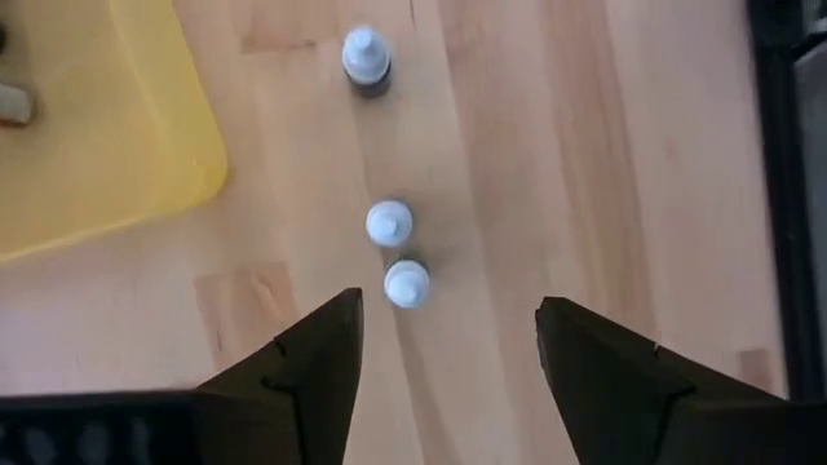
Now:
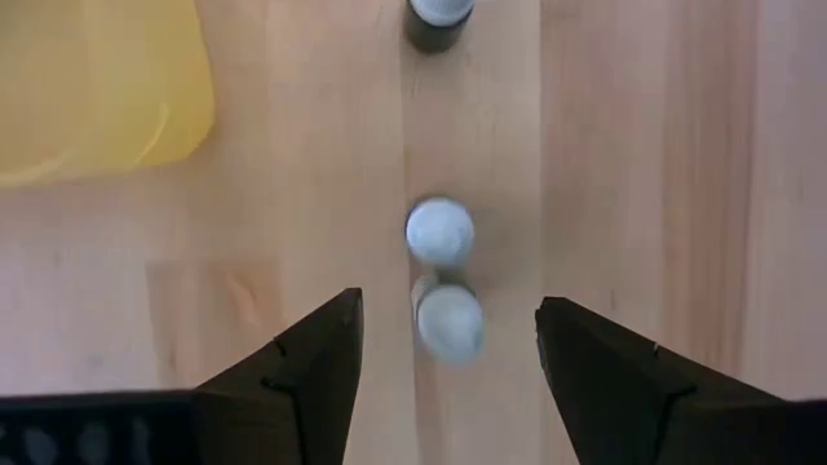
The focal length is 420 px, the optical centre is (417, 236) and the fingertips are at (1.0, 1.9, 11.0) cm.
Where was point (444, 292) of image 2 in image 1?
[400, 264]
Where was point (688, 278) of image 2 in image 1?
[595, 238]
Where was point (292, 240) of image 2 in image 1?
[294, 247]
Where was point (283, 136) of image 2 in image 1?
[277, 173]
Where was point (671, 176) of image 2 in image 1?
[566, 161]
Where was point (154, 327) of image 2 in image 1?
[205, 325]
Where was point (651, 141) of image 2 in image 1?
[546, 137]
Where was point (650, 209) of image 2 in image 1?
[555, 188]
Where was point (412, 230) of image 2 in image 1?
[370, 226]
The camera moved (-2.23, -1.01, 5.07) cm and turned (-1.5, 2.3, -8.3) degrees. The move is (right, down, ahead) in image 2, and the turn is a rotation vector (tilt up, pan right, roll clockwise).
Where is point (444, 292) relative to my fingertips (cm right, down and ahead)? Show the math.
In image 1: (400, 264)
Lens distortion: small
With the camera's turn undone = (400, 264) rotated by (1.5, -2.3, 8.3) degrees = (380, 249)
Shift in x = 380 - 444 = -64 px
Pixels from centre = 380 - 417 = -37 px
Depth = (focal length * move right - pixels from centre * move ahead) / shift = (420 * (-2.23) - (-37) * 5.07) / (-64) = (-936.6 - (-187.59)) / (-64) = -749.01 / (-64) = 11.7 cm
Right of the camera = (x - centre x) * depth / focal length = (444 - 417) * 11.7 / 420 = 0.8 cm
Down from the camera = (y - centre y) * depth / focal length = (292 - 236) * 11.7 / 420 = 1.6 cm
Offset = (right, down, depth) - fingertips = (0.8, 1.6, 11.7) - (1.0, 1.9, 11.0) = (-0.2, -0.3, 0.7) cm
Between the fingers? maybe
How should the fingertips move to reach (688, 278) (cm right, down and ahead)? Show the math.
In image 1: (595, 238)
Lens distortion: small
With the camera's turn undone = (595, 238) rotated by (1.5, -2.3, 8.3) degrees = (574, 251)
Shift in x = 574 - 688 = -114 px
Pixels from centre = 574 - 417 = 157 px
Depth = (focal length * move right - pixels from centre * move ahead) / shift = (420 * (-2.23) - 157 * 5.07) / (-114) = (-936.6 - 795.99) / (-114) = -1732.59 / (-114) = 15.2 cm
Right of the camera = (x - centre x) * depth / focal length = (688 - 417) * 15.2 / 420 = 9.8 cm
Down from the camera = (y - centre y) * depth / focal length = (278 - 236) * 15.2 / 420 = 1.5 cm
Offset = (right, down, depth) - fingertips = (9.8, 1.5, 15.2) - (1.0, 1.9, 11.0) = (8.8, -0.4, 4.2) cm
Between the fingers? no
